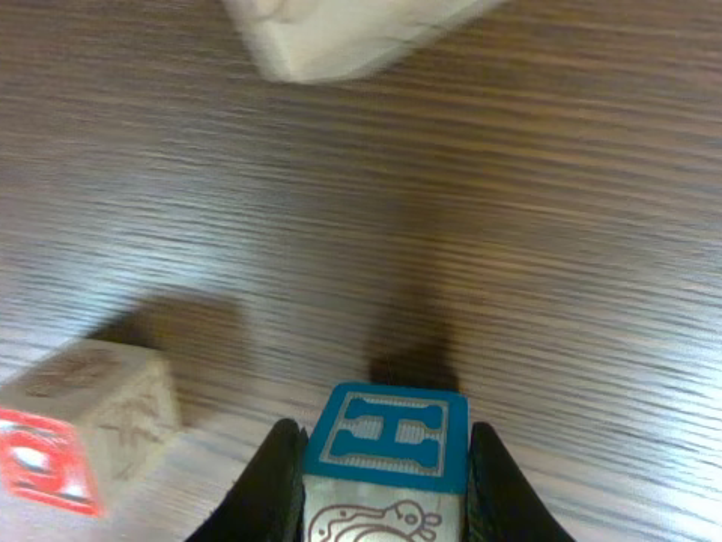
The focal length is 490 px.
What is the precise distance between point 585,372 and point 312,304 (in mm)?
62

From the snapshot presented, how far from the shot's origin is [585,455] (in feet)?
0.352

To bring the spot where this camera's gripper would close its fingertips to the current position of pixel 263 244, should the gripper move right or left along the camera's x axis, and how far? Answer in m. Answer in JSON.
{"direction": "left", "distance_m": 0.026}

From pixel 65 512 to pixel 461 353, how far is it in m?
0.172

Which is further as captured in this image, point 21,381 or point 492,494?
point 21,381

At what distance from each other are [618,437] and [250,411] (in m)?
0.092

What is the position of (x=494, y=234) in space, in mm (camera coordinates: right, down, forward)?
(26, -7, 95)

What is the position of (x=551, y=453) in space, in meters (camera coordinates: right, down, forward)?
(0.044, 0.042, 0.110)

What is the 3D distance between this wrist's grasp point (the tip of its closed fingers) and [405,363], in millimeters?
23

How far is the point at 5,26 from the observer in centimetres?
11.2

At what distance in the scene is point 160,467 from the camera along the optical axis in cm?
15.8

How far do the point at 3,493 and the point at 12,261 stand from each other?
11.2 centimetres

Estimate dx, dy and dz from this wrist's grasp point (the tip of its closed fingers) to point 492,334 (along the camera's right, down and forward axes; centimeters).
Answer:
(2.4, -2.1, 0.8)

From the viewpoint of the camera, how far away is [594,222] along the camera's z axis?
8.8 cm

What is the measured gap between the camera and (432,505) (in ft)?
0.259

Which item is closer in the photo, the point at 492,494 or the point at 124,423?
the point at 492,494

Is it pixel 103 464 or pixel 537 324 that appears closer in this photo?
pixel 537 324

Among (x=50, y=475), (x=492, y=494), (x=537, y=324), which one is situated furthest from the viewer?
(x=50, y=475)

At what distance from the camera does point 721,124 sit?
0.249ft

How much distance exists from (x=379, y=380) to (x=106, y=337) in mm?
81

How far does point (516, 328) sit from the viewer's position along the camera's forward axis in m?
0.101

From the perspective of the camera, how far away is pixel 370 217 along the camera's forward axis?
0.102 metres

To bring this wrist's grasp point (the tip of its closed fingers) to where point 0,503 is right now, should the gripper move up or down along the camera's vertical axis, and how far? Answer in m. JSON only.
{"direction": "down", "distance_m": 0.058}

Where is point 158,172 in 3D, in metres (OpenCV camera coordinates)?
(-0.046, -0.023, 0.114)

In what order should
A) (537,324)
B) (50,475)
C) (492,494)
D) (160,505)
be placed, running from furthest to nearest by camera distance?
(160,505) → (50,475) → (537,324) → (492,494)

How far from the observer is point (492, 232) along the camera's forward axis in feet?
0.311

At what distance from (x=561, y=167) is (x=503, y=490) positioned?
5.5cm
